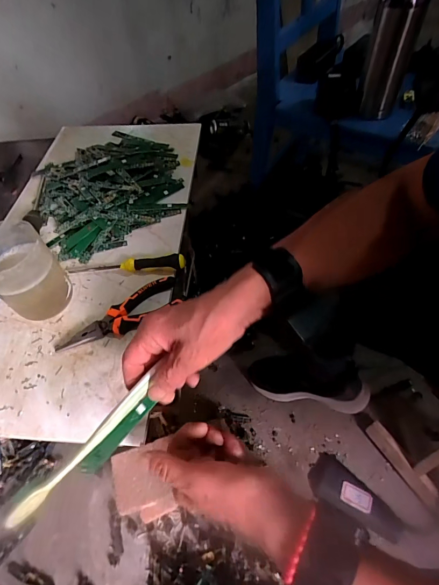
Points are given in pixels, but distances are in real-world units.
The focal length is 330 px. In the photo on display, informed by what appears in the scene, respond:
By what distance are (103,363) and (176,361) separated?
0.14 meters

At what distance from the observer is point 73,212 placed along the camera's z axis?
19.73 inches

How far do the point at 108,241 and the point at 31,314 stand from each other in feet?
0.47

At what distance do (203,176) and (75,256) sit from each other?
0.73 m

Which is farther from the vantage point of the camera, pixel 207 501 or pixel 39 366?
pixel 39 366

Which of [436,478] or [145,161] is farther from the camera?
[436,478]

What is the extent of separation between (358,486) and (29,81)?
4.311 feet

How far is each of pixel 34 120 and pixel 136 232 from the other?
0.93m

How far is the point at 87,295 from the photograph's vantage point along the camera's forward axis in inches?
17.15

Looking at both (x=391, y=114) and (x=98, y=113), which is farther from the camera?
(x=98, y=113)

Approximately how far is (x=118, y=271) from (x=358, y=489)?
358 millimetres

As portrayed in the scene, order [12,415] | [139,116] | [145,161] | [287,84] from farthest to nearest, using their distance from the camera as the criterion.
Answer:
1. [139,116]
2. [287,84]
3. [145,161]
4. [12,415]

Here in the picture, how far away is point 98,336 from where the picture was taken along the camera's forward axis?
1.291ft

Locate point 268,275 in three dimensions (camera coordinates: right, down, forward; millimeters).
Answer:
(45, -16, 304)

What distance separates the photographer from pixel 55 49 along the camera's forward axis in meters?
0.94

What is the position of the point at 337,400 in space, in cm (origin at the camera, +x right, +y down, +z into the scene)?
(24.2, 22.1, 69.9)

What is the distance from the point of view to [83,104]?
3.646 ft

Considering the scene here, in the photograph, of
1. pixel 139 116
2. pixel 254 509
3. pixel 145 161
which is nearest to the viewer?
pixel 254 509

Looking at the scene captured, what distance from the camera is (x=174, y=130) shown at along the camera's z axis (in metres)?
0.62

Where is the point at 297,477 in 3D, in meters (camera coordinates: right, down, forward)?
(0.153, 0.366, 0.676)

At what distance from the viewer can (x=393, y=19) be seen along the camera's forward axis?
491mm

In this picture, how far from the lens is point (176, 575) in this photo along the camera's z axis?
1.982 feet

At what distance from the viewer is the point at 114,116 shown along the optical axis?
46.72 inches
